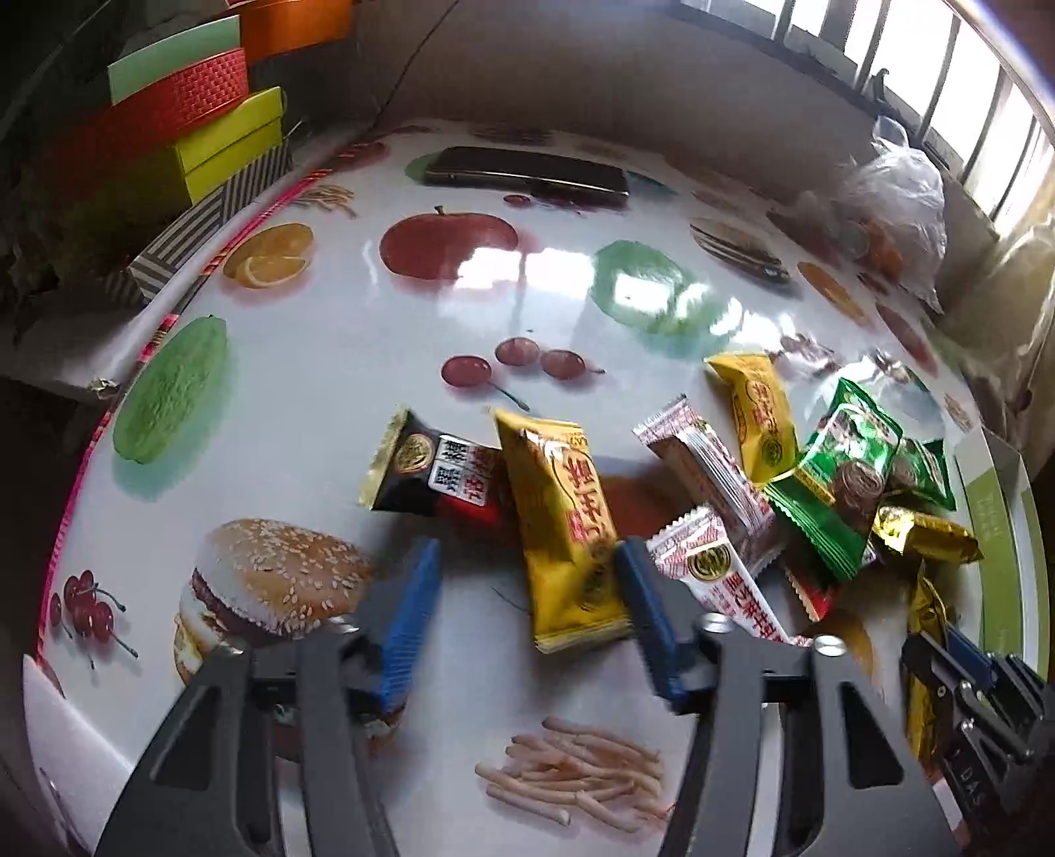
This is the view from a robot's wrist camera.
**Question:** A scan reads the image's pixels row by row starting from the bottom. Which does it reach first, the yellow packet @ (562, 510) or the dark phone?
**Answer:** the yellow packet

**Question:** Cropping in from just one edge, from which edge, bottom or top, would the dark phone survive longer than the yellow packet @ (562, 510)?
**Answer:** bottom

**Question:** Would the lens need a longer focus distance for the dark phone than for the yellow packet @ (562, 510)?
**Answer:** yes

